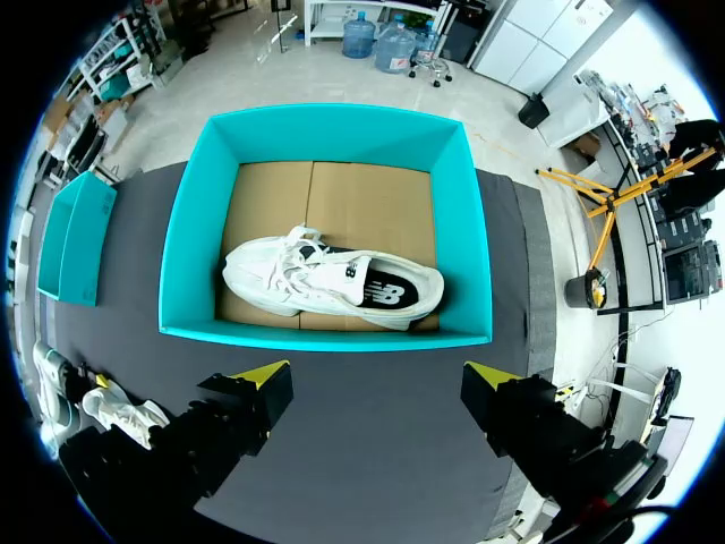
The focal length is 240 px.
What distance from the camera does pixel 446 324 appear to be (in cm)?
33.6

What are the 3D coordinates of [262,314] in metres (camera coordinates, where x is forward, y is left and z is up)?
(0.321, 0.172, -0.052)

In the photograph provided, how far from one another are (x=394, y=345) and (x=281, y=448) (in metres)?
0.291

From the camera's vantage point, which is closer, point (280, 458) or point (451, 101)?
point (280, 458)

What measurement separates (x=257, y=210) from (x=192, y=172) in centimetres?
13.9

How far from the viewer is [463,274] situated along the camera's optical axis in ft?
0.954

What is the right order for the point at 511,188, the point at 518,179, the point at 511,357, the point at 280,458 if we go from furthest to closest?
1. the point at 518,179
2. the point at 511,188
3. the point at 511,357
4. the point at 280,458

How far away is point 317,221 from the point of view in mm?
357

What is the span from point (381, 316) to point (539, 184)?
1916 millimetres

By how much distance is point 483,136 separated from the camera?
144.2 cm

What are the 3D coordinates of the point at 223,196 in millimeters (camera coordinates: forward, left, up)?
(313, 252, 135)

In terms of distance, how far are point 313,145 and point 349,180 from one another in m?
0.087

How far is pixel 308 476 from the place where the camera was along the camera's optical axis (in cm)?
29.3

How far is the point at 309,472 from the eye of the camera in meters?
0.295

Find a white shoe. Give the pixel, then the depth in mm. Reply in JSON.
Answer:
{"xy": [330, 285], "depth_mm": 244}

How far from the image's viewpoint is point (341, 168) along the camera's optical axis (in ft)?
1.230

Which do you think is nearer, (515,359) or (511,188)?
(515,359)

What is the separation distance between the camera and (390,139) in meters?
0.319
